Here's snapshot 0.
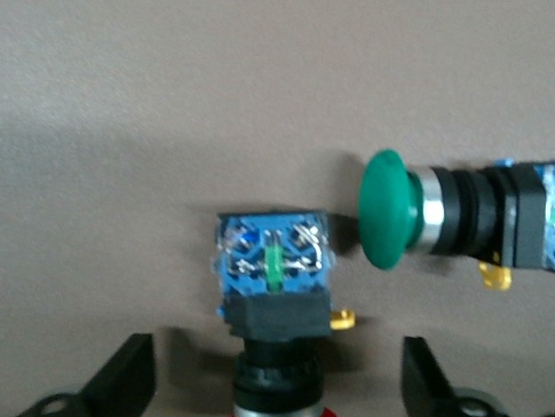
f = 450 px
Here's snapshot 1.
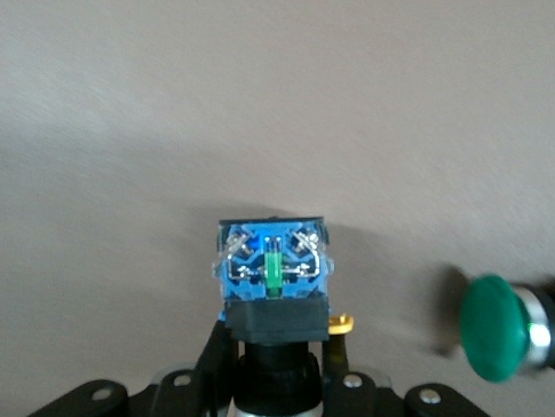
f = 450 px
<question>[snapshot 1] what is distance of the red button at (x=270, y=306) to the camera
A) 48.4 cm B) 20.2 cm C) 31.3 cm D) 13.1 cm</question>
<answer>D)</answer>
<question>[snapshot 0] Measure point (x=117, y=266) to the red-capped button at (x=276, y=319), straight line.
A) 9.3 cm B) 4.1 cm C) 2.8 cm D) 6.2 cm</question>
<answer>D)</answer>
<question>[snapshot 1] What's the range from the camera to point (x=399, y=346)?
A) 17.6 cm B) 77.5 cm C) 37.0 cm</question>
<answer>A)</answer>
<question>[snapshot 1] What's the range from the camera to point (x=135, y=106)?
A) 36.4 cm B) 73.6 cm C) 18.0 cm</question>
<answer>C)</answer>
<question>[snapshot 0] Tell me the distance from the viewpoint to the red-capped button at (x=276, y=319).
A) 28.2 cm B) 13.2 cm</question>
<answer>B)</answer>
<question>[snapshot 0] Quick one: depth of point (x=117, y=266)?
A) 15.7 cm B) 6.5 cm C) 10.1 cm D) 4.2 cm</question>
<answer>A)</answer>
